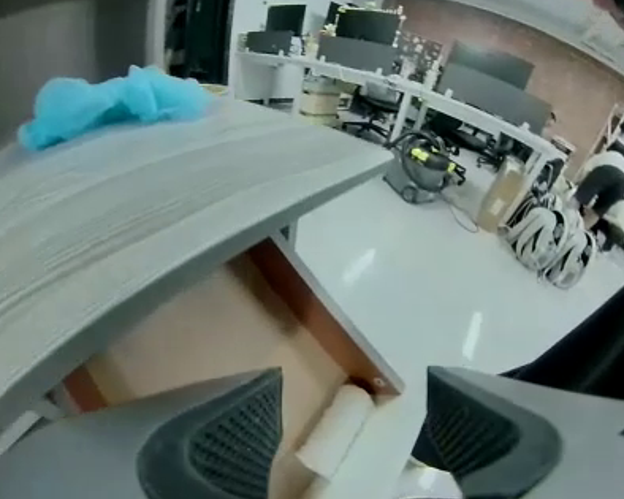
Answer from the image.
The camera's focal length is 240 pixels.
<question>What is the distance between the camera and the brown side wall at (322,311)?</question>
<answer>about 21.4 cm</answer>
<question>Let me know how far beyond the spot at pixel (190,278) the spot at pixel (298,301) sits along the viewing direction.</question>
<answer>about 14.4 cm</answer>
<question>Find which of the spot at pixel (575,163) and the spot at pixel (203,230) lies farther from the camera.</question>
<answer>the spot at pixel (575,163)</answer>
